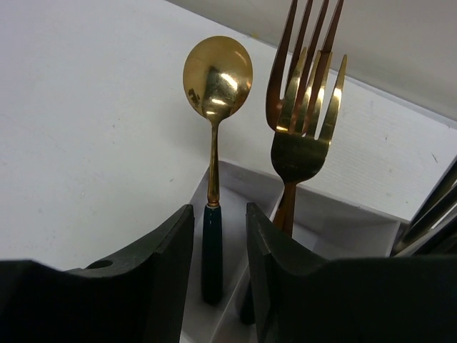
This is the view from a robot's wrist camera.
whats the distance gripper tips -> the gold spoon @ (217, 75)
About 7.3 cm.
